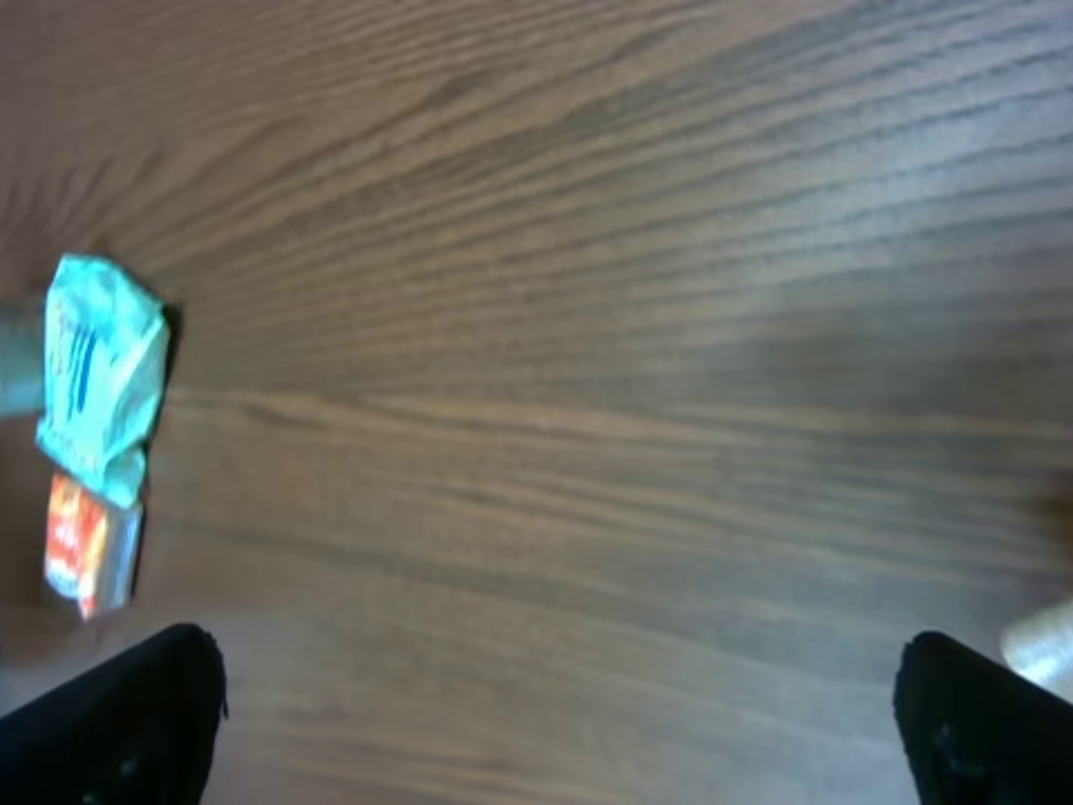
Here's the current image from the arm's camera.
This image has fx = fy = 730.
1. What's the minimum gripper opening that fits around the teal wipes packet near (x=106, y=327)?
6.3cm
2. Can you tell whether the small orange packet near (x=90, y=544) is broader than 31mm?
yes
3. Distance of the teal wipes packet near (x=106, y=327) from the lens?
35.4cm
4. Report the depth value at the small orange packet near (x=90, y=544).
40.2cm
